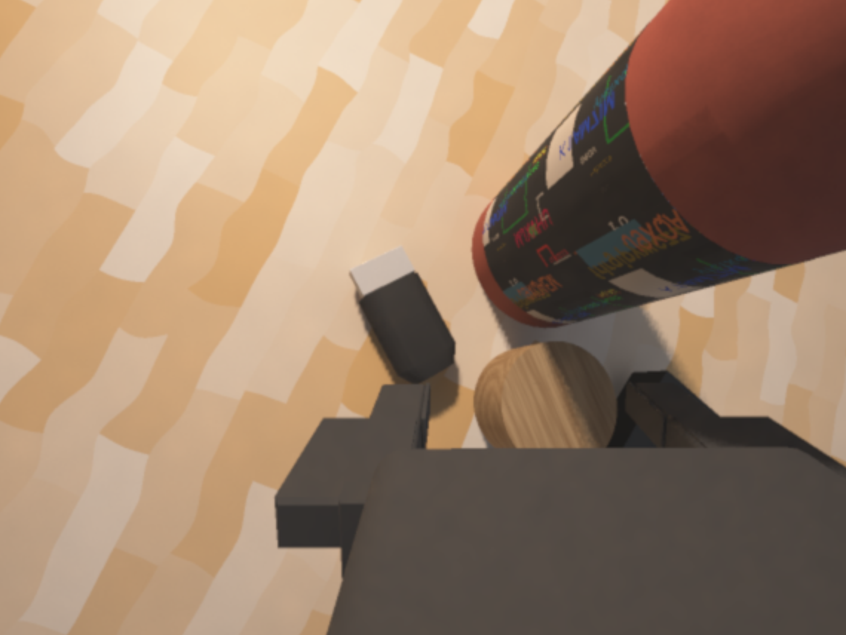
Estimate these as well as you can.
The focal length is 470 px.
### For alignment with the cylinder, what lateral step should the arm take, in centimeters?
right 0.7 cm

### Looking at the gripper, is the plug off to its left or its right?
left

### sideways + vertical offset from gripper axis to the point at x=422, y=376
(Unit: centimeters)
left 3.4 cm, up 0.0 cm

